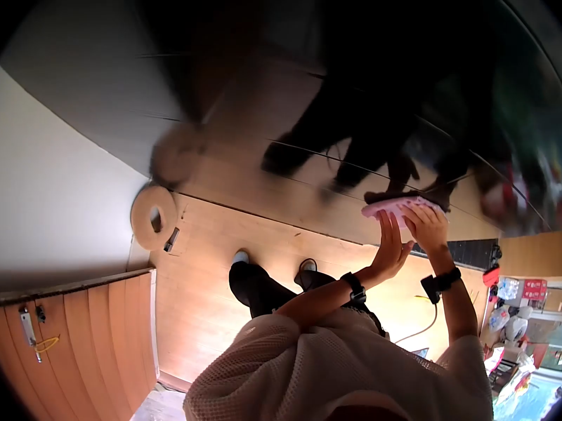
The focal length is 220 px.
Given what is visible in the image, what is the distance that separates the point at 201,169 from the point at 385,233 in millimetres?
1092

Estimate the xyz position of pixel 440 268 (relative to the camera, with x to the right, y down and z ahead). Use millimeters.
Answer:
(333, 123, 352)

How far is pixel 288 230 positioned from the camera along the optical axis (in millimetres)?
1289

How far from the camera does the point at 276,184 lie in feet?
4.26

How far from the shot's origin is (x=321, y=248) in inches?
51.28

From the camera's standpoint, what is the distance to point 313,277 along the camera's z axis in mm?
1164

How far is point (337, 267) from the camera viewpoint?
51.24 inches

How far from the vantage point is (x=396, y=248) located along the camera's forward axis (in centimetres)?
41.0

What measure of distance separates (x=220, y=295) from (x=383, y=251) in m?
1.11

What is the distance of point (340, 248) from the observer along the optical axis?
1320 mm

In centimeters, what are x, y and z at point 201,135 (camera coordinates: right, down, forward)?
(-47.4, -44.6, 116.8)

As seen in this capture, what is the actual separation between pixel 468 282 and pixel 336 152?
6.252 ft

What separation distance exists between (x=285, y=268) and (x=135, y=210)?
2.926ft

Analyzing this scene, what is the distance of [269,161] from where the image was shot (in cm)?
122.5

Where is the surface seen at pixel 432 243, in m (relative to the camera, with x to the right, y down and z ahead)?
(0.321, 0.072, 0.375)

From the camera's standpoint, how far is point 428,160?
172.3 centimetres
